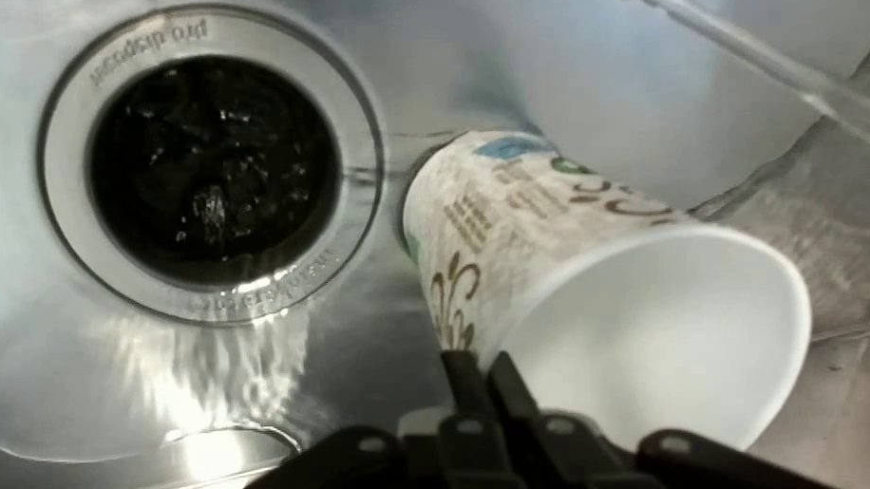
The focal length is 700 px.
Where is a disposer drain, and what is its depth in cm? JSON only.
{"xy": [214, 171], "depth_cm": 25.7}
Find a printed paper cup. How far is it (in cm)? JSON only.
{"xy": [549, 228], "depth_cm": 16.1}
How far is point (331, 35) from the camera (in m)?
0.23
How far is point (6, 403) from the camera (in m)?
0.28
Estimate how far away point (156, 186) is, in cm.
25.6
